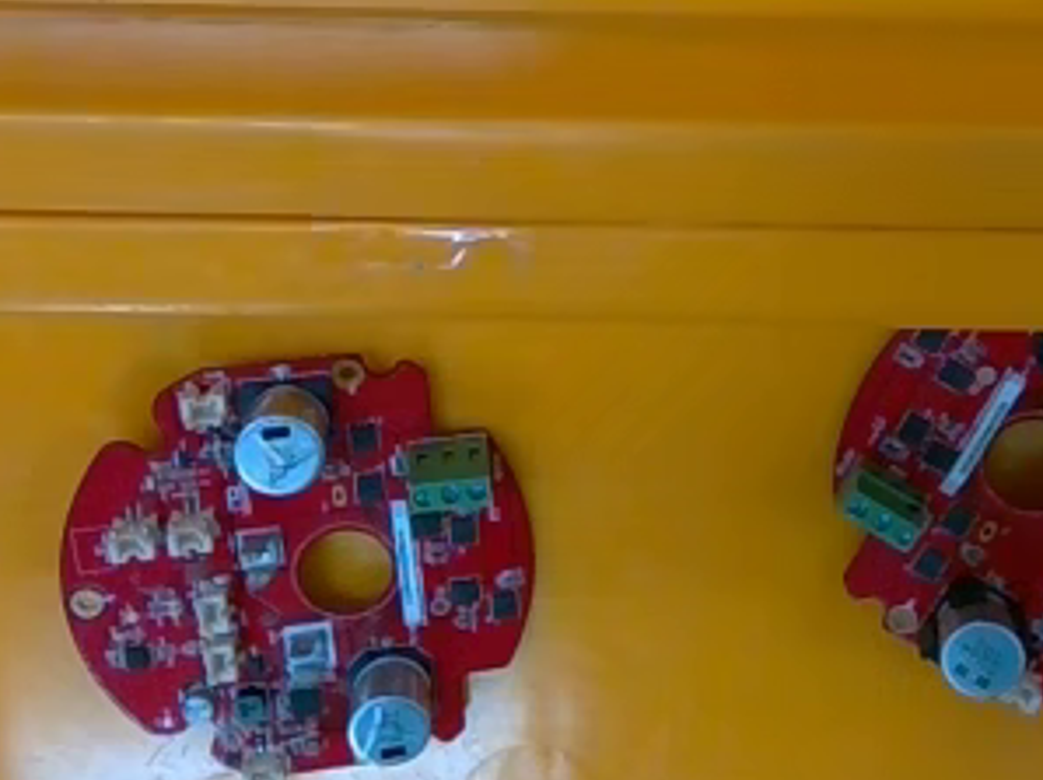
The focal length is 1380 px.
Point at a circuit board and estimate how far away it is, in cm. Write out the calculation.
Position in the image: (176, 578)
Edge pixels: (65, 591), (531, 539)
Span in pixels = sqrt((531 - 65)^2 + (591 - 539)^2) = 469 px
Actual span ≈ 9.1 cm
Distance from the camera = focal length * actual span / span in pixels = 1380 * 9.1 / 469 = 26.8 cm
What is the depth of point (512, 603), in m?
0.280
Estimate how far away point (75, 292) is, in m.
0.198
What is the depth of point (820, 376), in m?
0.270
